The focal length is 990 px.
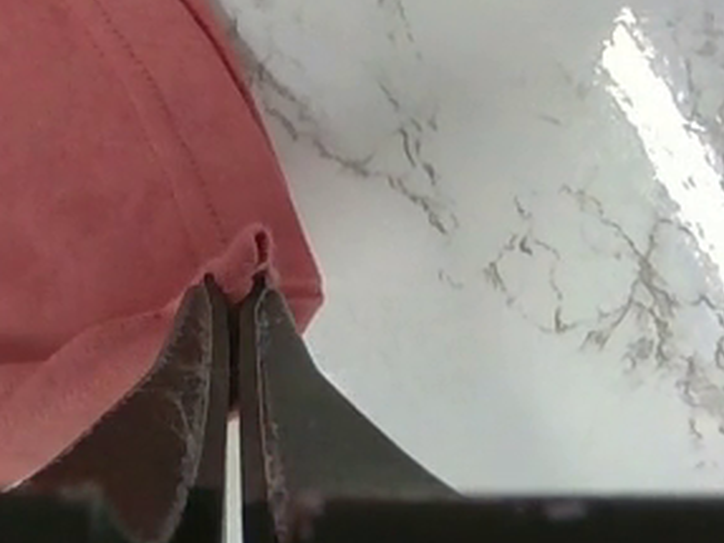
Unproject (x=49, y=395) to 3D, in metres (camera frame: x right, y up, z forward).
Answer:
(-0.069, -0.027, 0.214)

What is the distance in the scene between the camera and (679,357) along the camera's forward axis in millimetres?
201

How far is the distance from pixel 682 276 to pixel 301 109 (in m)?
0.08

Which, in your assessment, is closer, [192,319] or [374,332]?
[192,319]

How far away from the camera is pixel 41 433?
0.704 ft

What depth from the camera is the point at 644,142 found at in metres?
0.19

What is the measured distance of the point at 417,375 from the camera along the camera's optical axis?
21.1 centimetres

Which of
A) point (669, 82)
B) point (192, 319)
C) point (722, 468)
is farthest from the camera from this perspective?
point (722, 468)

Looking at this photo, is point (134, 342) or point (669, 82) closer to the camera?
point (669, 82)

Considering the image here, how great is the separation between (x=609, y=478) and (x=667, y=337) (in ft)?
0.11

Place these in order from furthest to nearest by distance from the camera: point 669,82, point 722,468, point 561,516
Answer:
point 722,468, point 669,82, point 561,516

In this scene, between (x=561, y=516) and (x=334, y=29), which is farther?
(x=334, y=29)

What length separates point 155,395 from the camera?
10.1 centimetres

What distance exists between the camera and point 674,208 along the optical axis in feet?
0.63

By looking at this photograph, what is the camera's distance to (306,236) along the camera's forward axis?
0.20 metres

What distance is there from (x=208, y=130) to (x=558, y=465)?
99 mm

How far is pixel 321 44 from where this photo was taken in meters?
0.19

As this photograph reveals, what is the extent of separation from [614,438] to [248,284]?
0.10m

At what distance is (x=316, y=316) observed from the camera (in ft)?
0.69

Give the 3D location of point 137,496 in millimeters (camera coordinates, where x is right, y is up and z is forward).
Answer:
(-17, -17, 75)

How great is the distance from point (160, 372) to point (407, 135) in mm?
101

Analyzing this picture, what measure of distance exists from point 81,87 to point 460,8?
0.08 m

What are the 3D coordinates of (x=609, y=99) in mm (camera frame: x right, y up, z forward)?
(46, 33, 189)
